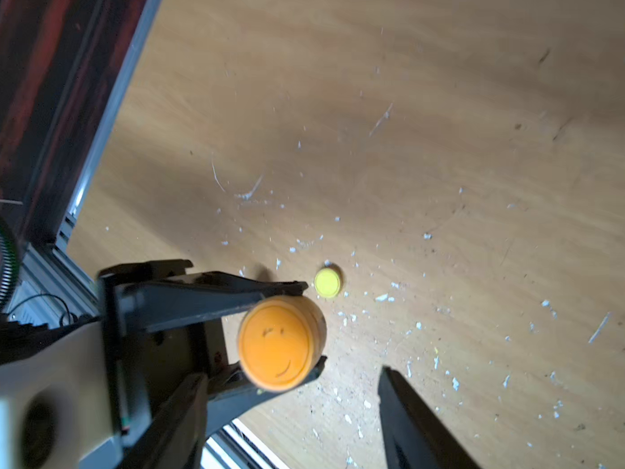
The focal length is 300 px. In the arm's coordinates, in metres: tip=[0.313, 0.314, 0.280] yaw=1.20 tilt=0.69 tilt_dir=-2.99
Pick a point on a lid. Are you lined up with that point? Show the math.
Lid: pixel (281, 343)
Going straight down, the gripper lands at: (308, 366)
Offset right in the picture ≈ -0.011 m
Offset up in the picture ≈ 0.006 m
Picture right, in the arm's axes = (cos(yaw), sin(yaw)) = (cos(1.20), sin(1.20)) = (0.362, 0.932)
Picture up, in the arm's axes = (-sin(yaw), cos(yaw)) = (-0.932, 0.362)
Move = offset right * picture right + offset up * picture up = -0.011 * (0.362, 0.932) + 0.006 * (-0.932, 0.362) = (-0.010, -0.008) m
New position = tip + move = (0.313, 0.314) + (-0.010, -0.008) = (0.303, 0.306) m
Distance to move = sqrt((-0.010)^2 + (-0.008)^2) = 0.013 m
Lined up (within 0.02 m)? 0.013 < 0.02, so yes
